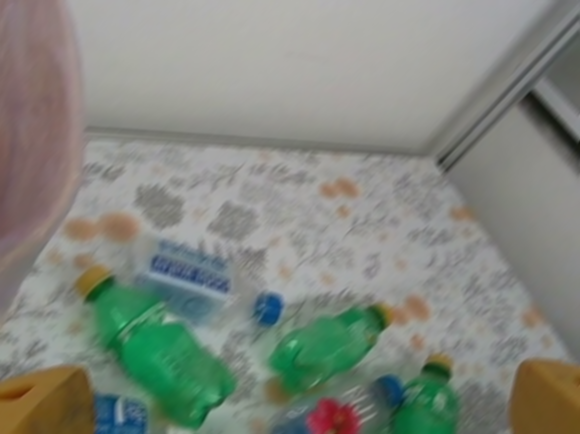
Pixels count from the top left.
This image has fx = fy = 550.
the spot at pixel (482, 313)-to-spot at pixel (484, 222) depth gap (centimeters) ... 28.3
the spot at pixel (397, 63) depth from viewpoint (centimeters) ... 83.3
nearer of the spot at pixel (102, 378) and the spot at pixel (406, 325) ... spot at pixel (102, 378)
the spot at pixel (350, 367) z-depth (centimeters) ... 55.8
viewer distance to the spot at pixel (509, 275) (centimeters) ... 88.0
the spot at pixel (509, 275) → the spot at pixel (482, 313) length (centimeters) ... 13.1
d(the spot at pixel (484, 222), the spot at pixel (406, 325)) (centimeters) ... 46.0
